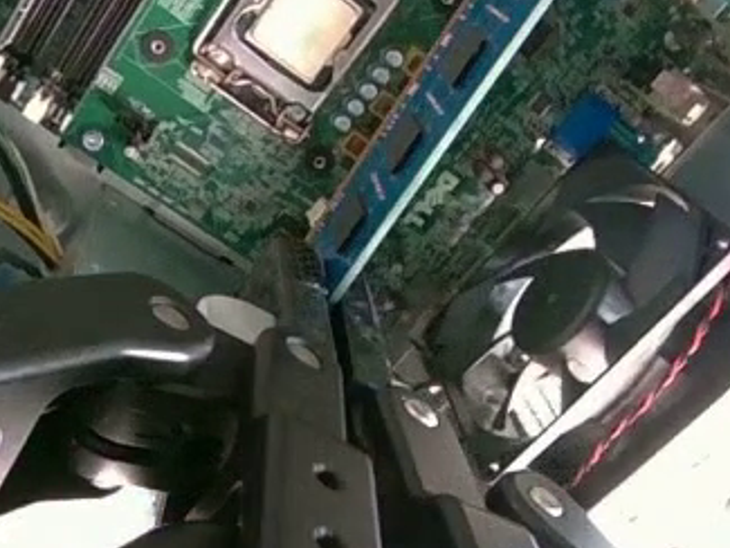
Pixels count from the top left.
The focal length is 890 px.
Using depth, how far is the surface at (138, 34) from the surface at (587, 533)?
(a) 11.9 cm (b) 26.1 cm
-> b
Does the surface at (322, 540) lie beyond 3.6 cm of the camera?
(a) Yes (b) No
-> a
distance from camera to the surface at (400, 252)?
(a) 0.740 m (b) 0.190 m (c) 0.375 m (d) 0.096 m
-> c
